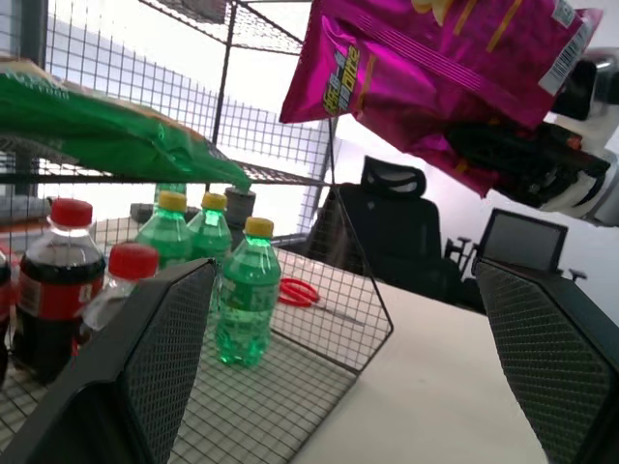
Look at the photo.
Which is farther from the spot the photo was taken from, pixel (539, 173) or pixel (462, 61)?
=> pixel (539, 173)
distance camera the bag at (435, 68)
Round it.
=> about 0.22 metres
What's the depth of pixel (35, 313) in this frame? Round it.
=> about 0.29 metres
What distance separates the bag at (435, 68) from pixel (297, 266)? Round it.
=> about 0.58 metres
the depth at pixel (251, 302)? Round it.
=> about 0.37 metres
